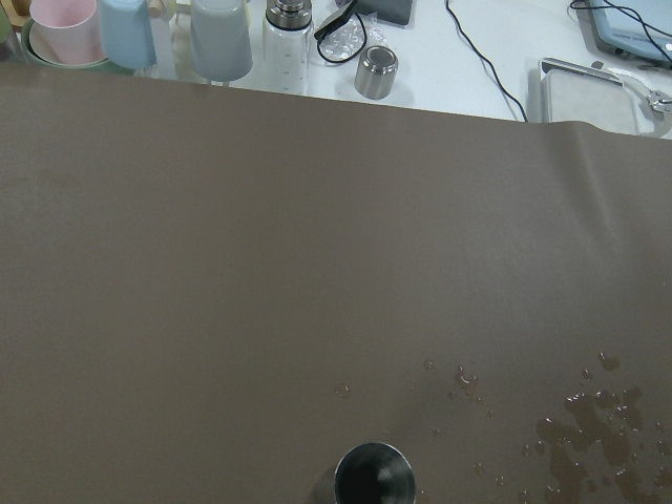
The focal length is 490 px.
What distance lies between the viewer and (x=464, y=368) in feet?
1.42

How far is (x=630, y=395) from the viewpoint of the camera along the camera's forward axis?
0.44m

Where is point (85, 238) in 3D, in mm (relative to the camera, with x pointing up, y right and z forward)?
(14, -225, 437)

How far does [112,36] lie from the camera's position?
54.6 cm

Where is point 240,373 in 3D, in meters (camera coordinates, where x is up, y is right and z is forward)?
(-0.097, -0.079, 0.402)

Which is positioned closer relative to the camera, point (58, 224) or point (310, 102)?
point (58, 224)

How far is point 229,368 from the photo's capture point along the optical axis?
0.40 m

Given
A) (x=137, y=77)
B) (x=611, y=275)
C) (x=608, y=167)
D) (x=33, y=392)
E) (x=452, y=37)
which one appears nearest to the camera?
(x=33, y=392)

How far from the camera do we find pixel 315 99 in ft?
1.84

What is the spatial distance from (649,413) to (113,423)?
1.495ft

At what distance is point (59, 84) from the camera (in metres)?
0.52

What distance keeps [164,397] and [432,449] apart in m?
0.22

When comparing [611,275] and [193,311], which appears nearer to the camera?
[193,311]

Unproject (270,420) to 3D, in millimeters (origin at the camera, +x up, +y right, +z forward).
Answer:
(-131, -53, 388)

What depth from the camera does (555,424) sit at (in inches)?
16.55

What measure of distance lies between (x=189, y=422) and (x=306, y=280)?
0.506ft

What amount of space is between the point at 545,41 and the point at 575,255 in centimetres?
52.5

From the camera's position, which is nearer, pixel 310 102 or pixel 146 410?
pixel 146 410

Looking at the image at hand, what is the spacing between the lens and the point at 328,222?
19.07 inches

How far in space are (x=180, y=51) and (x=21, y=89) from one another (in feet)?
0.59

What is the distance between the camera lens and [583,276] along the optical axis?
0.50 m

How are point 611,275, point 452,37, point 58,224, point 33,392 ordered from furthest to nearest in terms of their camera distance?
point 452,37, point 611,275, point 58,224, point 33,392

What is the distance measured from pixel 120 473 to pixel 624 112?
799 mm
